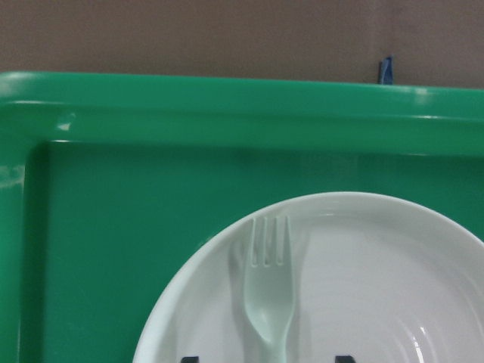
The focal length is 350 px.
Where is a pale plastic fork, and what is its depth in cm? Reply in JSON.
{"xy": [269, 299], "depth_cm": 16.6}
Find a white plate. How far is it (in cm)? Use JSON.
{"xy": [389, 272], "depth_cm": 16.9}
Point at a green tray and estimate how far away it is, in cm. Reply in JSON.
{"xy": [125, 169], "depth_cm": 17.2}
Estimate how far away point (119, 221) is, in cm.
17.2
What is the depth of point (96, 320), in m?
0.17
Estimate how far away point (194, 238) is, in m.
0.17
